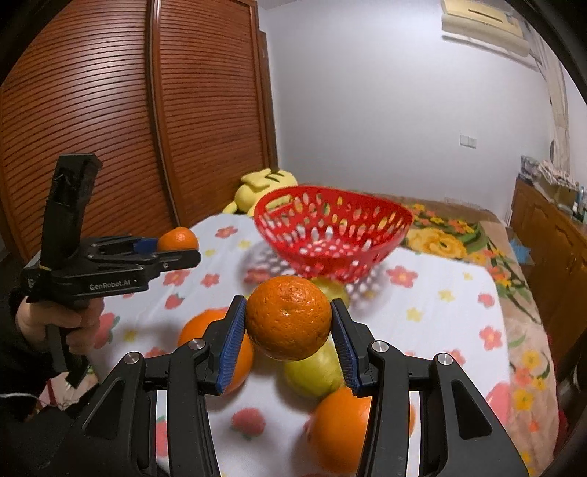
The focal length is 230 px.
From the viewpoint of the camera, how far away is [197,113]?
0.838 metres

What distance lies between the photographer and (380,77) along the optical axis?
4.818ft

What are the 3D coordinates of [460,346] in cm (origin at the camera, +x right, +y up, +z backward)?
(22.0, -13.2, -20.1)

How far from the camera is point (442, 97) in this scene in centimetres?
128.2

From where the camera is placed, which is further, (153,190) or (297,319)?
(153,190)

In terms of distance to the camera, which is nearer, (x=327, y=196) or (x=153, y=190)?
(x=327, y=196)

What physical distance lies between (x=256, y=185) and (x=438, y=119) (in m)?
1.681

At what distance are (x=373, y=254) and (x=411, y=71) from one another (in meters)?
2.062

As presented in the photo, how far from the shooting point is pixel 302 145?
2.206 m

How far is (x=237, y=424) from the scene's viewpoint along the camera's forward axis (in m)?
0.165

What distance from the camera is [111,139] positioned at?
0.570 metres

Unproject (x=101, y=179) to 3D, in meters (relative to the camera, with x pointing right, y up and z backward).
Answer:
(-0.666, 0.226, -0.580)

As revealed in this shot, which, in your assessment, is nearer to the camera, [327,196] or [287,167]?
[327,196]

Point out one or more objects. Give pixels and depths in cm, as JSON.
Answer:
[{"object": "empty red perforated basket", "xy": [332, 229], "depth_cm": 43.7}]

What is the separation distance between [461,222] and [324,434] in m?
1.336

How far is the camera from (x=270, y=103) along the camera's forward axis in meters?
2.003

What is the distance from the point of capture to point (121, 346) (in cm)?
23.5

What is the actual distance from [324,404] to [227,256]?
1.099 feet
